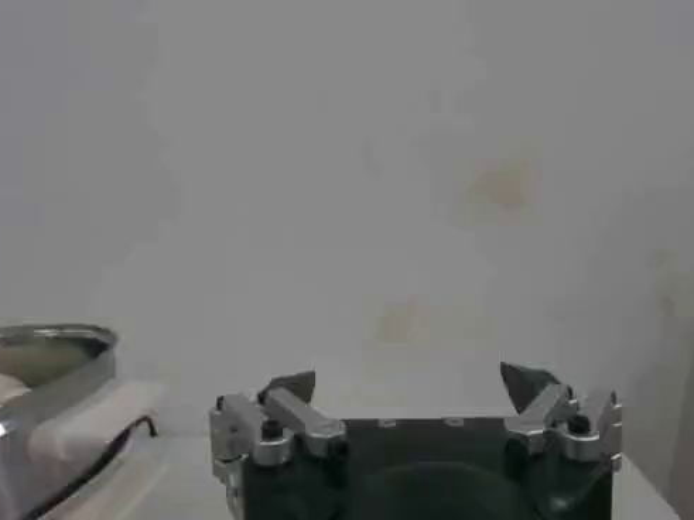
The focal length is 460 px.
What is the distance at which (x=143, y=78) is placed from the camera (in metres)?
0.617

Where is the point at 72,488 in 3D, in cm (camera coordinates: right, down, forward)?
(-17.6, 14.8, 31.0)

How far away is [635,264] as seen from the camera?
0.583 metres

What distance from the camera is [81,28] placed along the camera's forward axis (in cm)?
61.6

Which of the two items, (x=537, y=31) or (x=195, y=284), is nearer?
(x=537, y=31)

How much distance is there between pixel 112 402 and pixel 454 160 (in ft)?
1.505

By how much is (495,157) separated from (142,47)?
1.554ft

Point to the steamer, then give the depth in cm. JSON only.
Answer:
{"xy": [9, 355], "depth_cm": 46.8}

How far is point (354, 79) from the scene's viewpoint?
588 millimetres

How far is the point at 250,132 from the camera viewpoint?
0.612m

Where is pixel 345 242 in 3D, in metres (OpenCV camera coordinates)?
(0.000, -0.023, 0.621)

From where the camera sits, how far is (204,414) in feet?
2.230

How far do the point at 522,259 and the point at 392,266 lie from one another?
0.175 m

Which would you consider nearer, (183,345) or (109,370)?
(109,370)

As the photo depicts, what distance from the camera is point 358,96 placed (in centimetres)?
59.1

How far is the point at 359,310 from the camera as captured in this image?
63.3 centimetres

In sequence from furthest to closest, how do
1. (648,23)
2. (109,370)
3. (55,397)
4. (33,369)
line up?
1. (648,23)
2. (33,369)
3. (109,370)
4. (55,397)

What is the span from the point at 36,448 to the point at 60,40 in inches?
21.54
